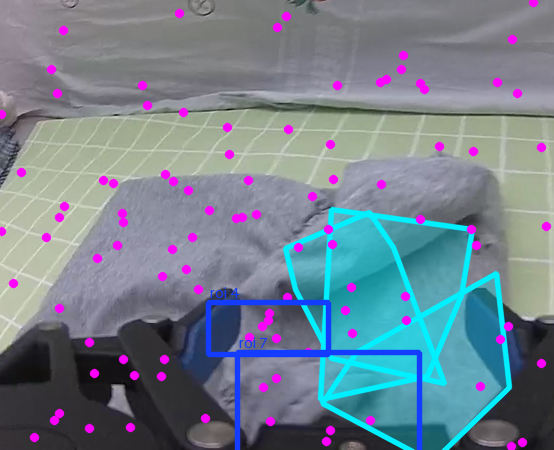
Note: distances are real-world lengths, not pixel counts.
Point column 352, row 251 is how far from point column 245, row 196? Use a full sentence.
Point column 352, row 251 lies at a distance from point column 245, row 196 of about 14.0 cm.
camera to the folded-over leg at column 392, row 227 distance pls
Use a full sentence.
The distance between the lens and the folded-over leg at column 392, row 227 is 22.9 cm.
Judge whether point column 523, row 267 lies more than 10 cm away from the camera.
yep
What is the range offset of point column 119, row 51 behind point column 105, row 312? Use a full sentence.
The additional distance from the camera to point column 119, row 51, beyond point column 105, row 312, is 24.2 cm.
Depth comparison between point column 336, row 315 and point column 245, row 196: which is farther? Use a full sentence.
Comparing point column 336, row 315 with point column 245, row 196, the object at greater depth is point column 245, row 196.
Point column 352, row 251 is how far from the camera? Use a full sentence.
In camera coordinates, point column 352, row 251 has a depth of 22.7 cm.
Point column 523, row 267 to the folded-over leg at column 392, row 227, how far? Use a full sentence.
Point column 523, row 267 and the folded-over leg at column 392, row 227 sit about 10.8 cm from each other.
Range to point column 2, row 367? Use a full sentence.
The distance between the lens and point column 2, row 367 is 7.7 cm.
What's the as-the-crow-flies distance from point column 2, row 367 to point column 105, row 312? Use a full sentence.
Between point column 2, row 367 and point column 105, row 312, the distance is 23.9 cm.
